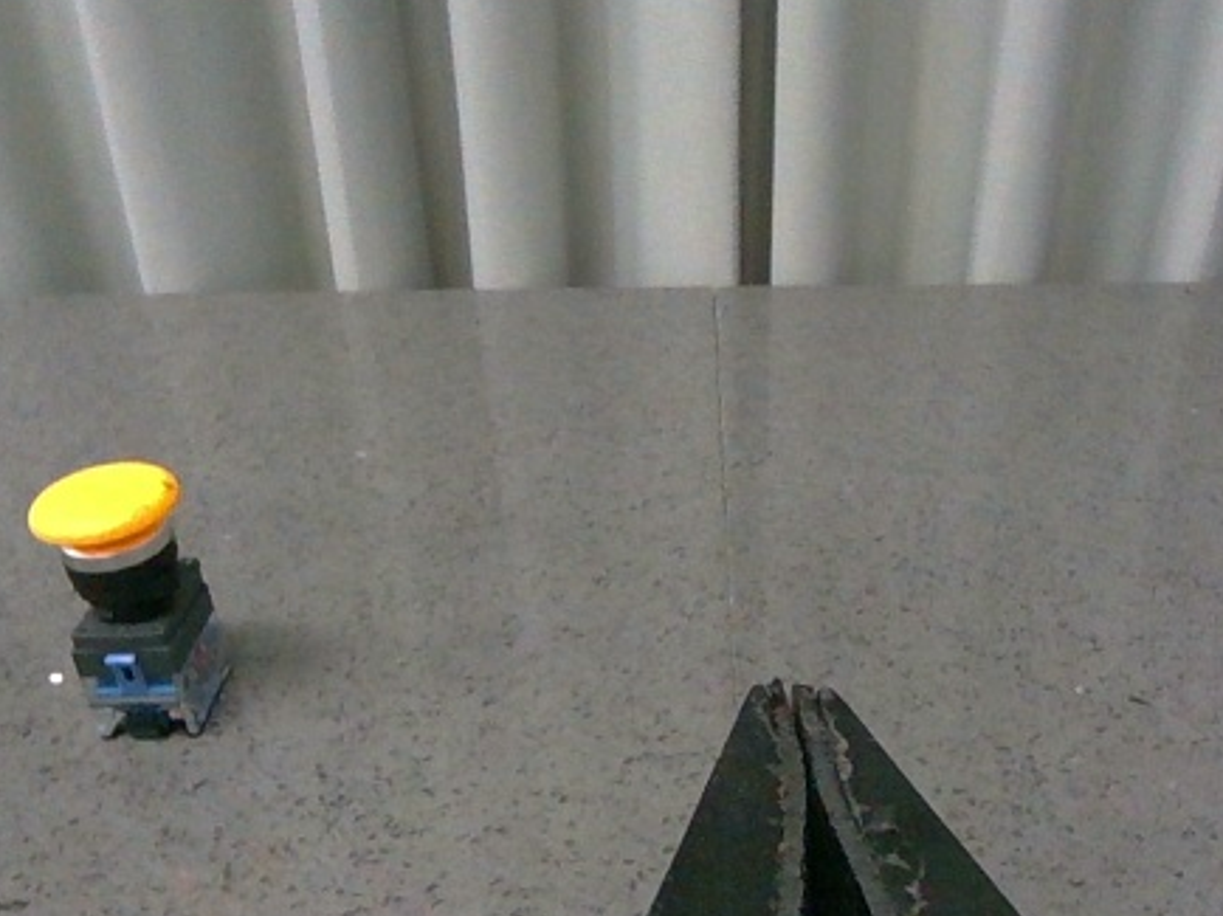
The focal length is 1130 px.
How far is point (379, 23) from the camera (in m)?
0.613
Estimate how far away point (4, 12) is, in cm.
61.9
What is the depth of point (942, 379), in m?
0.542
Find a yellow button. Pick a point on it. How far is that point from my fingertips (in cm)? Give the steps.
Where the fingertips would meet: pixel (748, 719), depth ≈ 10.0 cm
Yellow button: pixel (105, 508), depth ≈ 30.2 cm
Forward = object depth - fingertip depth = 30.2 - 10.0 = 20.2 cm
Right of the fingertips ≈ -15.8 cm
Down from the fingertips ≈ -1.1 cm
Total distance = sqrt(forward^2 + right^2 + down^2) = sqrt(20.2^2 + (-15.8)^2 + (-1.1)^2) = 25.7 cm
